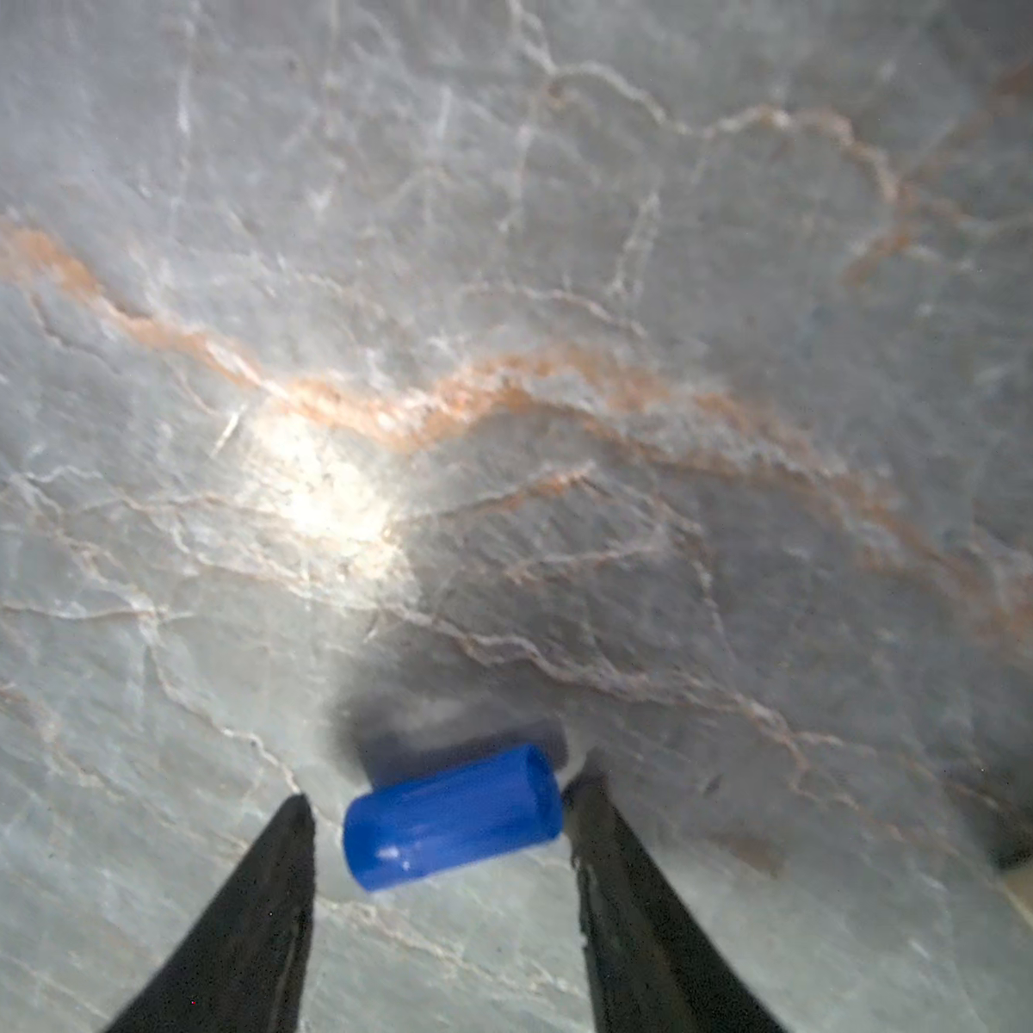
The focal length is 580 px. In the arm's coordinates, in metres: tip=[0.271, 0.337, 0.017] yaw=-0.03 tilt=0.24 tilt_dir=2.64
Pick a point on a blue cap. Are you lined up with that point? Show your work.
Blue cap: pixel (462, 815)
Where the gripper would land: (440, 828)
Error right in the picture ≈ 0.004 m
Error up in the picture ≈ 0.004 m
Picture right, in the arm's axes = (cos(yaw), sin(yaw)) = (cos(-0.03), sin(-0.03)) = (1.000, -0.030)
Picture up, in the arm's axes = (-sin(yaw), cos(yaw)) = (0.030, 1.000)
Move = error right · picture right + error up · picture up = 0.004 · (1.000, -0.030) + 0.004 · (0.030, 1.000) = (0.004, 0.004) m
New position = tip + move = (0.271, 0.337) + (0.004, 0.004) = (0.275, 0.341) m
Distance to move = √(0.004² + 0.004²) = 0.006 m
Lined up (within 0.02 m)? 0.006 < 0.02, so yes
